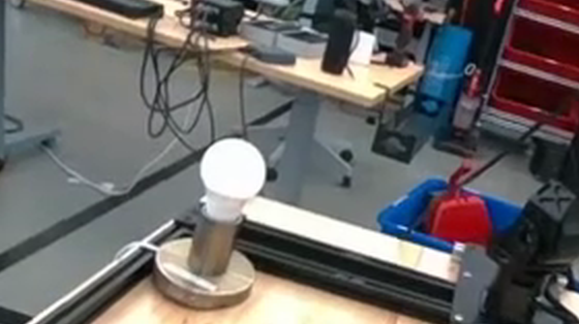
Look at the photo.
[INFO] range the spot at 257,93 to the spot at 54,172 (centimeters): 145
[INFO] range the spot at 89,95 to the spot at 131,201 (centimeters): 124
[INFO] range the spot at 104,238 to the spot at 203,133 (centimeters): 123
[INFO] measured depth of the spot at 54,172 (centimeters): 292
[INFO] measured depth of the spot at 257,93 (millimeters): 4086
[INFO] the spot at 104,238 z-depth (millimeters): 2473
